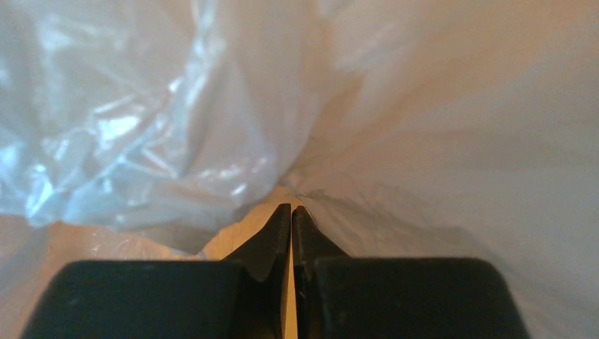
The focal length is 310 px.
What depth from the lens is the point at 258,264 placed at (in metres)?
0.08

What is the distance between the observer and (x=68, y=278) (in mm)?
33

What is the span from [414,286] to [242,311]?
0.02 m

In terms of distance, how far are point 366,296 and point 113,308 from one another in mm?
26

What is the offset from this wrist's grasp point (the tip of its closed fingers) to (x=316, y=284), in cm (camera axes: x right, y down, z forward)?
(0.5, -0.5, -11.3)

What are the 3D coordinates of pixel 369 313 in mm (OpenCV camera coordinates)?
(7, 14, 31)

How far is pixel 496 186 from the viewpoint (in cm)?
12.8

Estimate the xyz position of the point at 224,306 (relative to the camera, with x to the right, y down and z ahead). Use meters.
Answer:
(-0.008, 0.014, 0.033)

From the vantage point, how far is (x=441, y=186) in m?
0.13

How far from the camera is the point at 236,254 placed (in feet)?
0.28

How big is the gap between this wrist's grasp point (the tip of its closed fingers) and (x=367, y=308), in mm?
119

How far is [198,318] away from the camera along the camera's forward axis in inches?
1.19

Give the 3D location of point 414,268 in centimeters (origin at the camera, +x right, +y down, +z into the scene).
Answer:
(1.3, 1.1, 3.4)

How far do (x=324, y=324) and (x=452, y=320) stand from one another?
0.01m

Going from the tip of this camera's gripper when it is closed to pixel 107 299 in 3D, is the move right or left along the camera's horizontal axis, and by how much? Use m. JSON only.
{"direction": "left", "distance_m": 0.017}

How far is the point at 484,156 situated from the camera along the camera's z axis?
4.96 inches

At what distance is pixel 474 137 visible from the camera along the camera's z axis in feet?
0.41

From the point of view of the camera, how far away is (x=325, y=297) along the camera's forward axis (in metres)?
0.03
